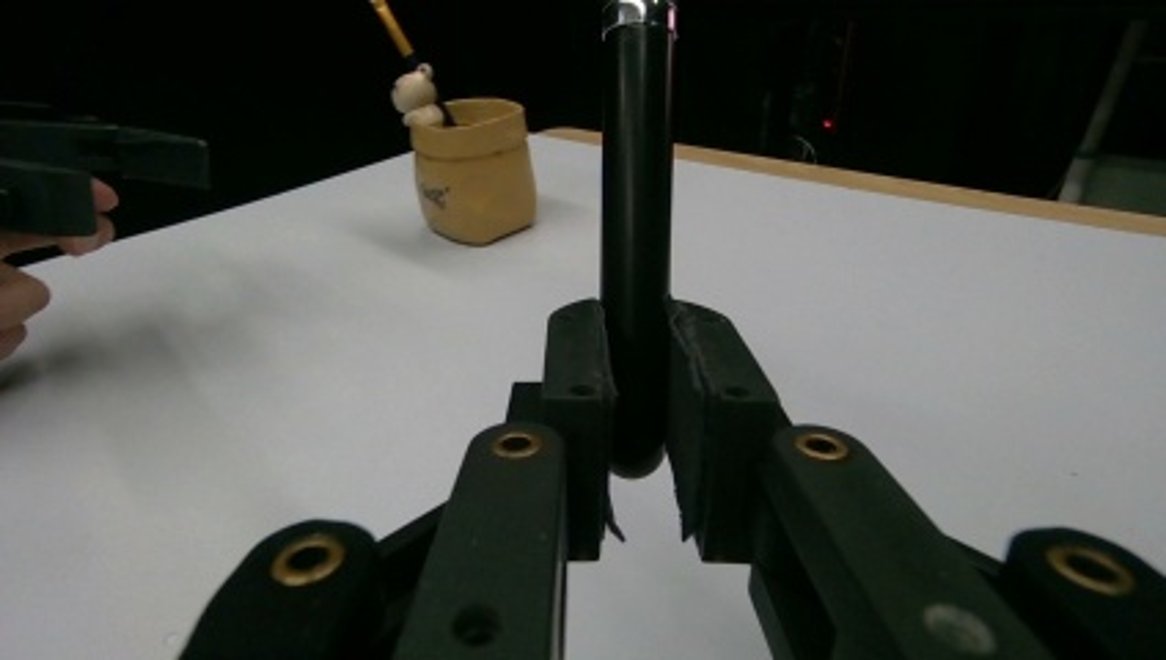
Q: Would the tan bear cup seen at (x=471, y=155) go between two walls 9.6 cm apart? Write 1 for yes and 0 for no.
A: 1
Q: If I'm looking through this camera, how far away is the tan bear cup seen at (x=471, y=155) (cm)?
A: I'd estimate 35.9 cm.
